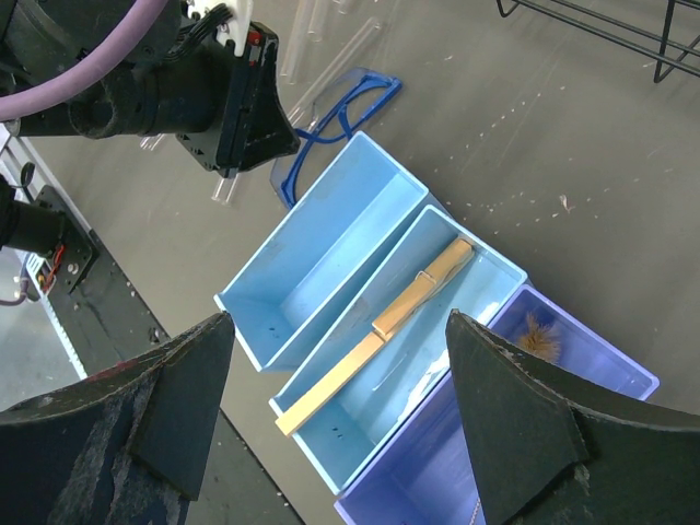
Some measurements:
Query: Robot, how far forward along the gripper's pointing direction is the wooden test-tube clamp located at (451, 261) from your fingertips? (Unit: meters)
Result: 0.111 meters
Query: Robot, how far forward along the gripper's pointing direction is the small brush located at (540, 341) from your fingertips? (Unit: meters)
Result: 0.050 meters
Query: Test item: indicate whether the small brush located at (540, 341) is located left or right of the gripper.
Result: right
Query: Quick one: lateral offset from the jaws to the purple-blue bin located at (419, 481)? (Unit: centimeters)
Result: right 5.2 centimeters
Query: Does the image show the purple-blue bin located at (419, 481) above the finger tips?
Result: no
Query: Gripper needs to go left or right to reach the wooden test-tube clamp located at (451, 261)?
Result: right
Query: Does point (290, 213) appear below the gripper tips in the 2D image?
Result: no
